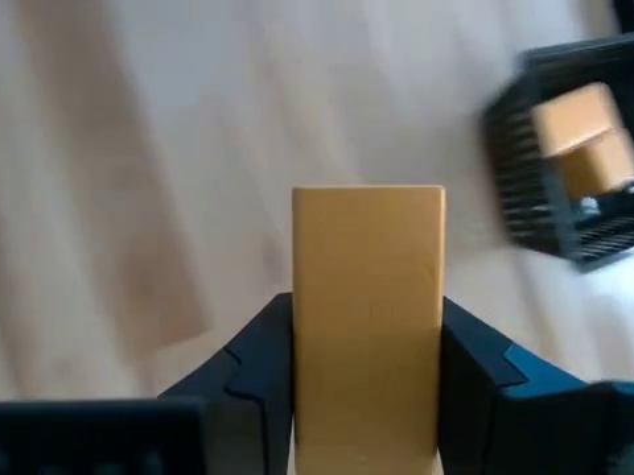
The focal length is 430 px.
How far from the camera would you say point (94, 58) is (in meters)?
0.200

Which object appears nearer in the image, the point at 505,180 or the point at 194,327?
the point at 194,327

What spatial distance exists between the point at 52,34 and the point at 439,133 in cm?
20.5

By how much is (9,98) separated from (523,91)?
9.67 inches

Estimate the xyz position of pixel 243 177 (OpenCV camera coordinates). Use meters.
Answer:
(-0.037, -0.030, 0.218)

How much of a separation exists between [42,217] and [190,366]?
9.5 centimetres

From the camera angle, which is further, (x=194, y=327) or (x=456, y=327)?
(x=194, y=327)

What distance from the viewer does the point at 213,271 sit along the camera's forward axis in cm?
21.0

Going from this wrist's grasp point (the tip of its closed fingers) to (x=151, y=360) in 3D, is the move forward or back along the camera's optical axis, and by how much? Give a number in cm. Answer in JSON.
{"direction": "forward", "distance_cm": 8.9}

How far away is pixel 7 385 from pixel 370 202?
18.7 centimetres

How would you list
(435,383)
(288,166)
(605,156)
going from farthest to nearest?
(605,156), (288,166), (435,383)

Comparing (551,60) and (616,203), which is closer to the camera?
(551,60)

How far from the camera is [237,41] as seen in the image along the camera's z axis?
0.727 ft

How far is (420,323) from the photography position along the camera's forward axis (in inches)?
3.22

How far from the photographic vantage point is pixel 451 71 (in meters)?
0.259

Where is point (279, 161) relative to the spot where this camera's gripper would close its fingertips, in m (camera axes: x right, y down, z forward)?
(-0.029, -0.059, 0.115)

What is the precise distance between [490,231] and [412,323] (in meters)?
0.200

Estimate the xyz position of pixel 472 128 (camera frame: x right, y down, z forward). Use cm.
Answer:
(9.4, -6.6, 26.1)

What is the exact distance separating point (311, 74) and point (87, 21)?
0.111m

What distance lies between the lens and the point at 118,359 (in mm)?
194

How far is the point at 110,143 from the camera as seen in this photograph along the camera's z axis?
200 millimetres

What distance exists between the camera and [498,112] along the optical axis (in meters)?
0.245

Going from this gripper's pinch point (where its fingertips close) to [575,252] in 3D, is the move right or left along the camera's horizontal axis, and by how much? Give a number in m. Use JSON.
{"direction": "right", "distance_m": 0.125}

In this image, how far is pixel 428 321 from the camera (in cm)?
8.2

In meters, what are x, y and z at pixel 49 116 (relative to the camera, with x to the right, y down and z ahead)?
(-0.122, -0.055, 0.193)

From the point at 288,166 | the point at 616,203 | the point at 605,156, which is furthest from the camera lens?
the point at 616,203

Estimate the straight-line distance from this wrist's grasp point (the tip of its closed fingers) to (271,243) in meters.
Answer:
0.116
